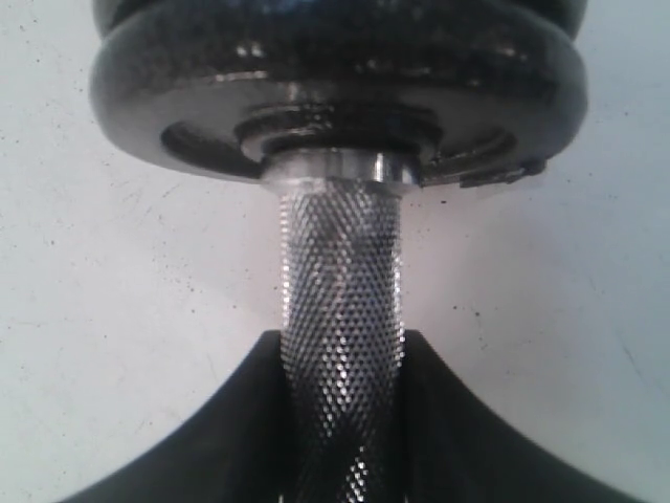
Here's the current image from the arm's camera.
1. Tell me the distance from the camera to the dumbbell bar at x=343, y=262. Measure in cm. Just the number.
8.8
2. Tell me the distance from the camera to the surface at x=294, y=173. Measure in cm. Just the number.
8.7
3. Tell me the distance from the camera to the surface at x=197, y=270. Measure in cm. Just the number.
16.0
